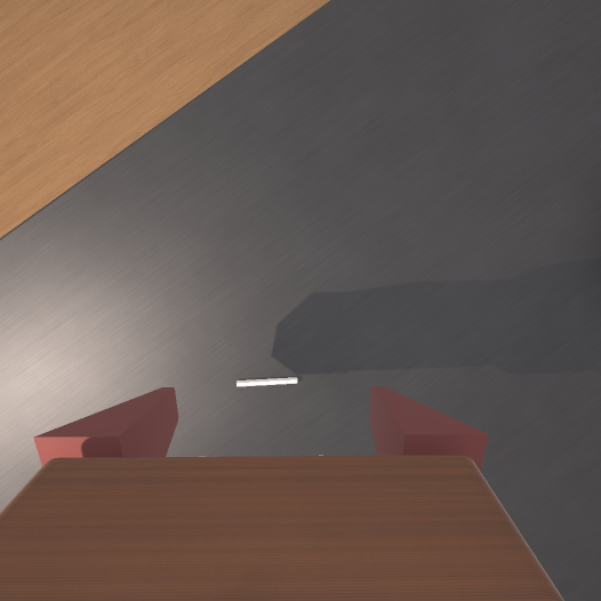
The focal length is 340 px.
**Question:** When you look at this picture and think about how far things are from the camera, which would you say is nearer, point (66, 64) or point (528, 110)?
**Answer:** point (528, 110)

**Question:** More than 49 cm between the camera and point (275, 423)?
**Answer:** no

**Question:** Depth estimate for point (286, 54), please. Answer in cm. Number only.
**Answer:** 19.2

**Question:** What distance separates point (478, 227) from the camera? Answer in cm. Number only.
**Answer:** 20.8

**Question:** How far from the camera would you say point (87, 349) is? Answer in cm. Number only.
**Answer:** 19.6

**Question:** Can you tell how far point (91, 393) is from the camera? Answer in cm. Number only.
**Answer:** 19.8

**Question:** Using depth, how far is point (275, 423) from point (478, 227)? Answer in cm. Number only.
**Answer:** 17.1

